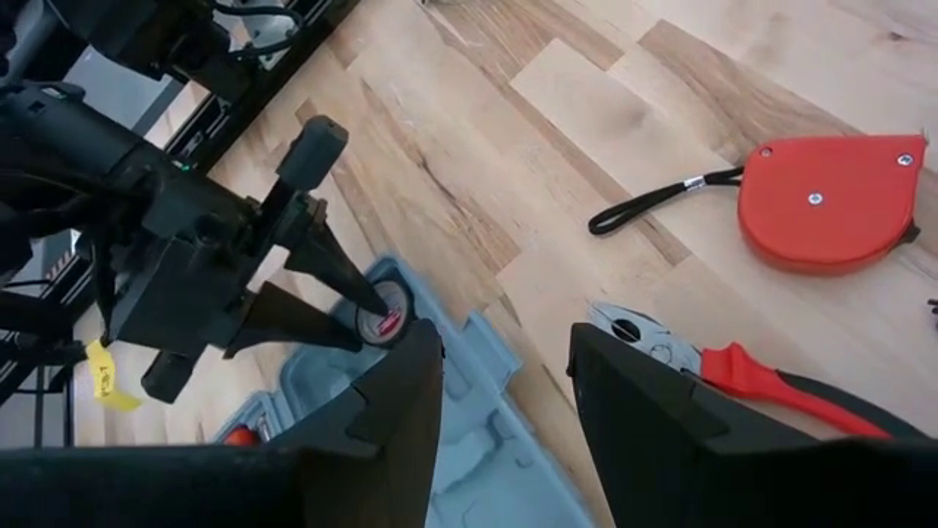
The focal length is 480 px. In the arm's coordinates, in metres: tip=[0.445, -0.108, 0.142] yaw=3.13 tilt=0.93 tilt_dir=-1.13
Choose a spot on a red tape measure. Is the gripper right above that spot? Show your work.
Red tape measure: at (821, 206)
Going straight down, the gripper lands at: (646, 422)
Gap right in the image ≈ 0.086 m
Gap up in the image ≈ 0.075 m
Image right, in the arm's axes = (cos(yaw), sin(yaw)) = (cos(3.13), sin(3.13)) = (-1.000, 0.012)
Image up, in the arm's axes = (-sin(yaw), cos(yaw)) = (-0.012, -1.000)
Move = gap right * image right + gap up * image up = 0.086 * (-1.000, 0.012) + 0.075 * (-0.012, -1.000) = (-0.087, -0.074) m
Goal = tip + move = (0.445, -0.108) + (-0.087, -0.074) = (0.358, -0.182) m
Length of the move = sqrt((-0.087)^2 + (-0.074)^2) = 0.114 m
Lined up (within 0.02 m)? 0.114 >= 0.02, so no
